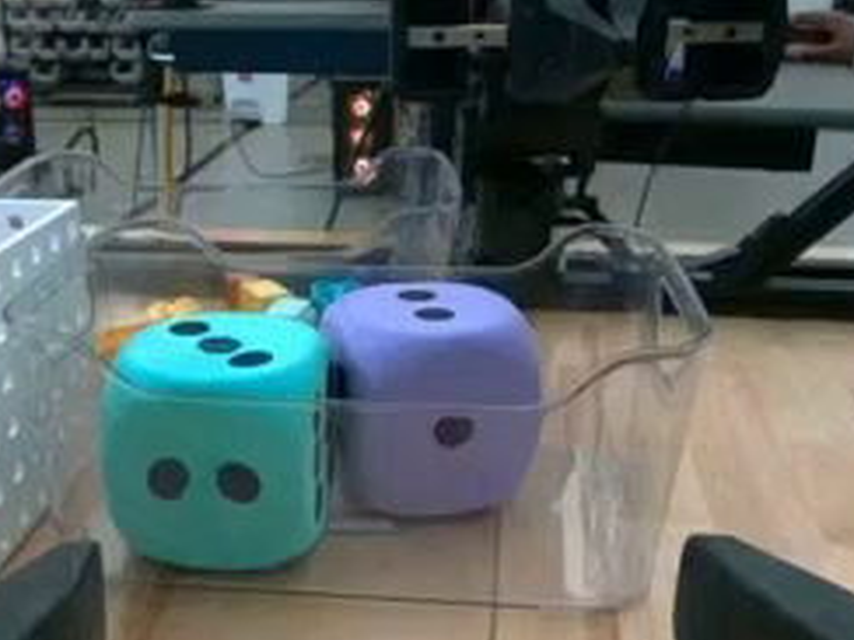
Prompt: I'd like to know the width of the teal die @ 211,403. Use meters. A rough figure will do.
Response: roughly 0.08 m

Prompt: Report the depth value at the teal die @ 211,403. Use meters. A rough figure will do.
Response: roughly 0.41 m

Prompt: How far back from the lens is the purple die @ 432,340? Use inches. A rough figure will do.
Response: roughly 18 in

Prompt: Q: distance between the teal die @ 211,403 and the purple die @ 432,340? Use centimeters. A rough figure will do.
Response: roughly 10 cm

